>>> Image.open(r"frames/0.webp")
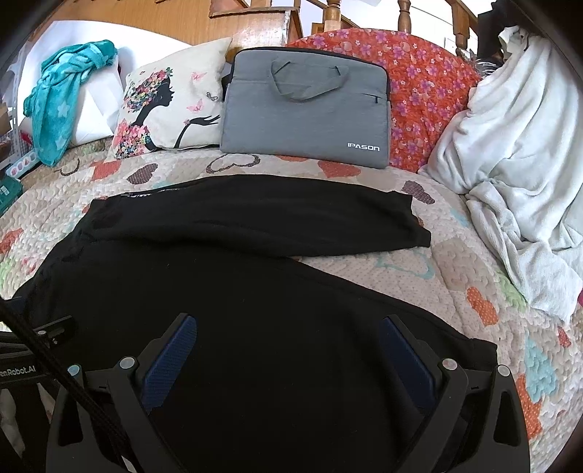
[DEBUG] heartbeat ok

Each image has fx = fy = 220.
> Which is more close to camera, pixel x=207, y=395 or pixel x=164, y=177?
Closer: pixel x=207, y=395
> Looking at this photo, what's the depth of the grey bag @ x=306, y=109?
It's roughly 0.413 m from the lens.
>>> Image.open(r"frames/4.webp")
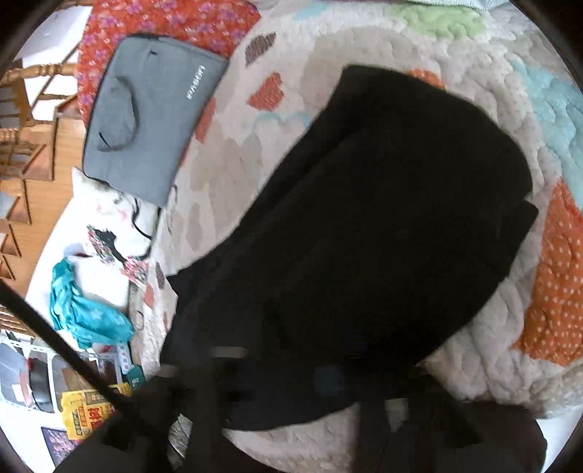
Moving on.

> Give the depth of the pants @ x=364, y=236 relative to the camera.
It's 0.110 m away.
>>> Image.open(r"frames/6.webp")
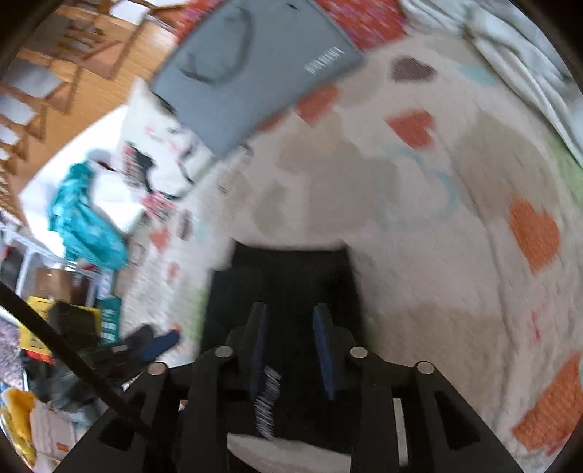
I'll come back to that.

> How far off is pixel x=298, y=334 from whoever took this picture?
It's roughly 0.184 m from the lens.
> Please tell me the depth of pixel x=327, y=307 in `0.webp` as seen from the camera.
Somewhere near 0.166 m.
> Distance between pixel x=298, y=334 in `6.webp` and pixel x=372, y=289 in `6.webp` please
I get 0.073 m.
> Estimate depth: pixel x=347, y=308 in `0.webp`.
Maybe 0.165 m.
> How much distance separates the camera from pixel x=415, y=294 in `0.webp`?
0.193 m, roughly.
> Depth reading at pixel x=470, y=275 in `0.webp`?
Approximately 0.219 m.
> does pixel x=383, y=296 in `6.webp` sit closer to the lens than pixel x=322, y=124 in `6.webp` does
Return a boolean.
True
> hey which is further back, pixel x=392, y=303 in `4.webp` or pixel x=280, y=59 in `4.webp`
Pixel x=280, y=59 in `4.webp` is more distant.
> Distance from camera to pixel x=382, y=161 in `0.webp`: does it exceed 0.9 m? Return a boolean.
False
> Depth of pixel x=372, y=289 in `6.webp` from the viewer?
Looks like 0.174 m.
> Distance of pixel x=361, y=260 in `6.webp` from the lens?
It's 0.191 m away.
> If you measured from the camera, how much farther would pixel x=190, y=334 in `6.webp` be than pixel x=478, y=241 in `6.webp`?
Around 0.220 m deeper.
